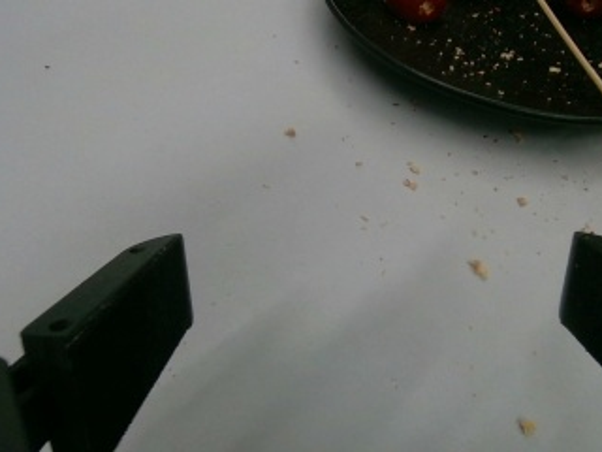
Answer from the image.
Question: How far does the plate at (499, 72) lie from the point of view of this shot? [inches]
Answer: I'd estimate 6.9 inches.

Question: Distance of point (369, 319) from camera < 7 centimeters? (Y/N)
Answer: N.

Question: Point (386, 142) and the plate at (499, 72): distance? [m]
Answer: 0.062 meters or so.

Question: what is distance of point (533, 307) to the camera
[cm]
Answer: About 12.9 centimeters.

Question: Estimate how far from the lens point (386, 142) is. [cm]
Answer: Around 17.0 centimeters.

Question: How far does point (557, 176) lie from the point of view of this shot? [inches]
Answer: Looks like 6.2 inches.

